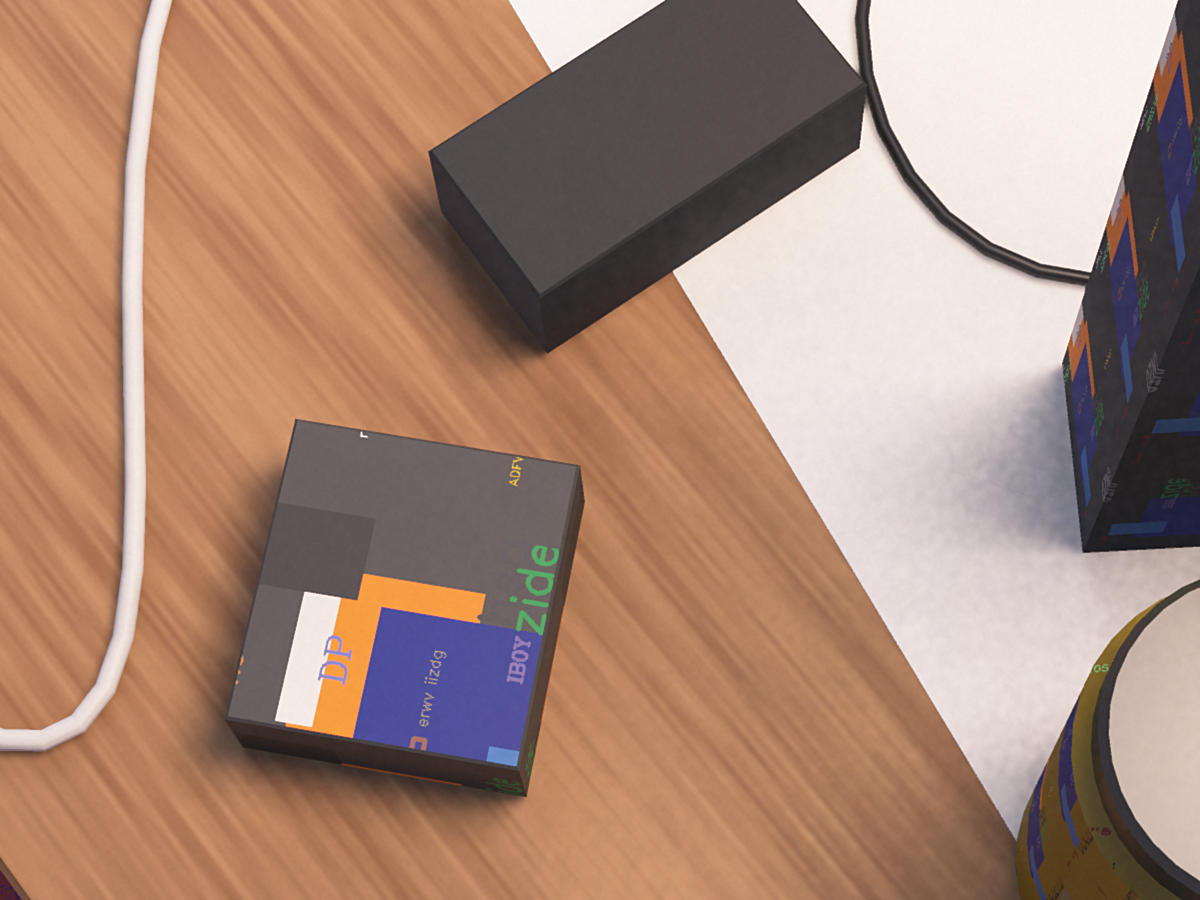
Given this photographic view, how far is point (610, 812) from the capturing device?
0.709 meters

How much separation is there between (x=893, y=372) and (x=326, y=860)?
19.5 cm

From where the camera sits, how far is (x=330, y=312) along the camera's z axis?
0.757 meters

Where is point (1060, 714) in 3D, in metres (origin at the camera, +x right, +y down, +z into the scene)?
(0.116, 0.067, 0.712)

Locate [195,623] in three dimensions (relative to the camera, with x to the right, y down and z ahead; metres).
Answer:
(-0.105, 0.045, 0.729)

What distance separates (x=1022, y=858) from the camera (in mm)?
679

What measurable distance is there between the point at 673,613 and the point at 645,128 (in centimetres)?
12.5

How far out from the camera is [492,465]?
709 mm

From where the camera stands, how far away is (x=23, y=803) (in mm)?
715

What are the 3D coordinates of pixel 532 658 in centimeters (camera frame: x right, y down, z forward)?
(-1.7, 5.1, 69.1)

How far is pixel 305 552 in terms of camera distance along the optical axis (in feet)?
2.305

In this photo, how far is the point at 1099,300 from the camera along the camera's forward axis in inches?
26.60

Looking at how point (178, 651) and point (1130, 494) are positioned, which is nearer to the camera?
point (1130, 494)

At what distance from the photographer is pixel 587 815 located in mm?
709

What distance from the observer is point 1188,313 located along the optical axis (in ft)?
1.882

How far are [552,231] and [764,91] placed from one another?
6.7 cm

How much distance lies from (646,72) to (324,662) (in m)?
0.175

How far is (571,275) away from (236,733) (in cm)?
14.2

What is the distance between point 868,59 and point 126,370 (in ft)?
0.715
